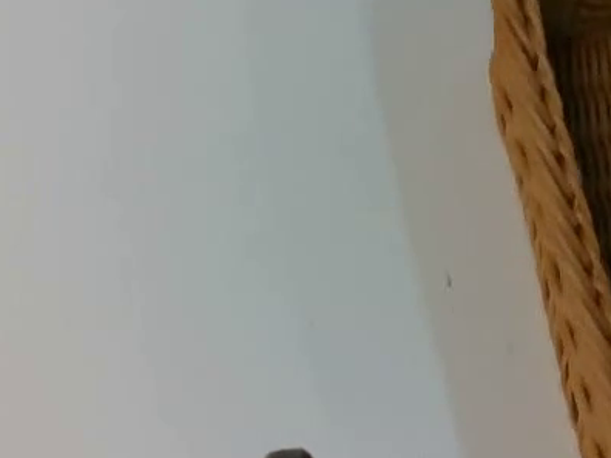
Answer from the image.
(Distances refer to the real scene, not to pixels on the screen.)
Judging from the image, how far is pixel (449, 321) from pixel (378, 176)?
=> About 6.5 centimeters.
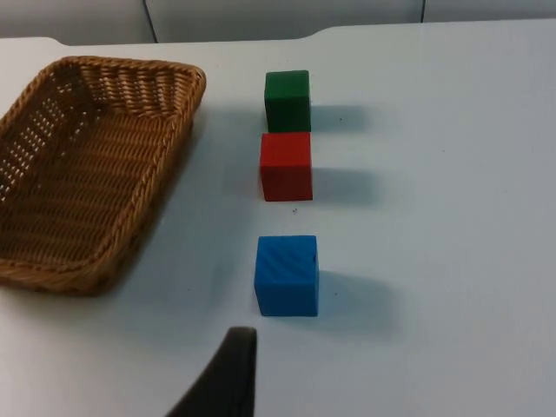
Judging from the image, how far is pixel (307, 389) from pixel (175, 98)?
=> About 38.3 centimeters.
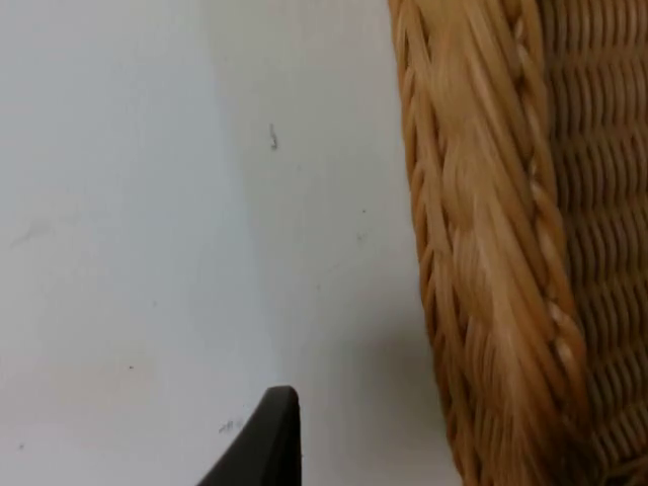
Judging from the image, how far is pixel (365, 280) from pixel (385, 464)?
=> About 5.5 centimeters.
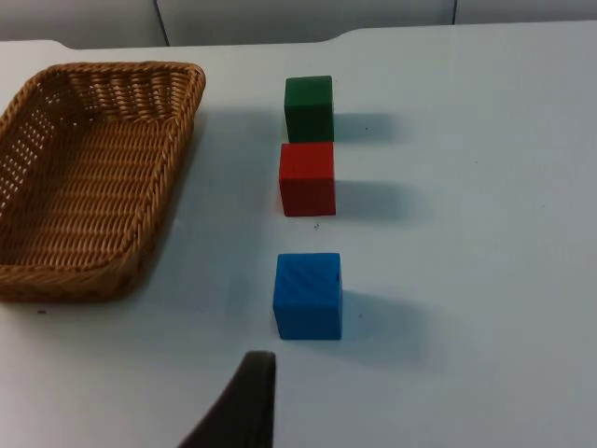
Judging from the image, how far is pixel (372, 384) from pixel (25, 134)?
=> About 43.4 centimeters.
